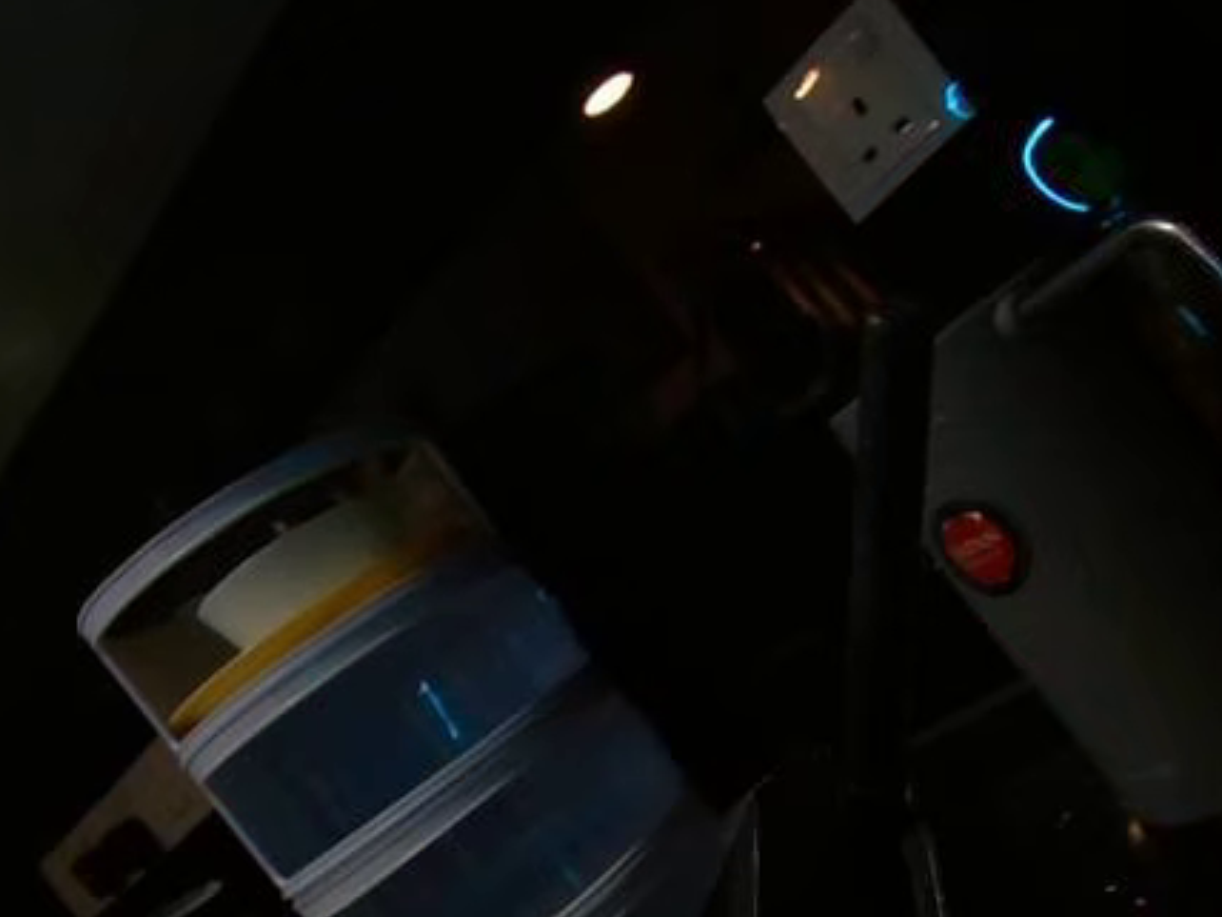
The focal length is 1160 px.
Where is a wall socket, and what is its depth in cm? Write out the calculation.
Position in the image: (866, 107)
Endpoints: (802, 153), (928, 50)
Span in the image = sqrt((928 - 802)^2 + (153 - 50)^2) = 163 px
Actual span: about 7.9 cm
Depth = focal length * actual span / span in the image = 1160 * 7.9 / 163 = 56.2 cm
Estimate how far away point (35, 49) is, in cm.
48.6
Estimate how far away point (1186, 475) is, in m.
0.478
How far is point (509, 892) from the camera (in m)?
0.652
